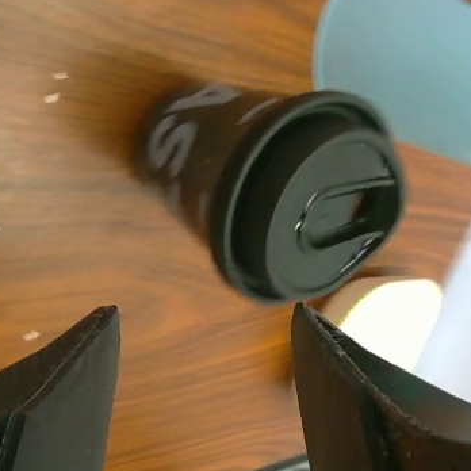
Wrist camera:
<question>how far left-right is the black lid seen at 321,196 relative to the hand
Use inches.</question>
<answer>Just about 1.6 inches to the right.</answer>
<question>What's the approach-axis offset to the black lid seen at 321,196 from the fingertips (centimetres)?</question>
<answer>Estimated 5.6 centimetres.</answer>
